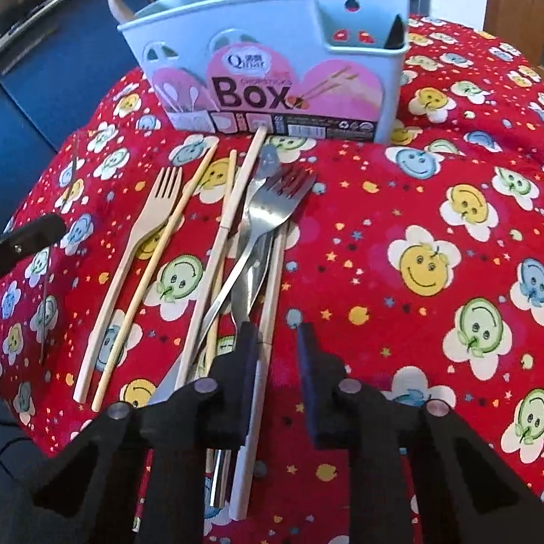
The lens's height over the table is 0.13 m.
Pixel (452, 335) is 0.00 m above the table.
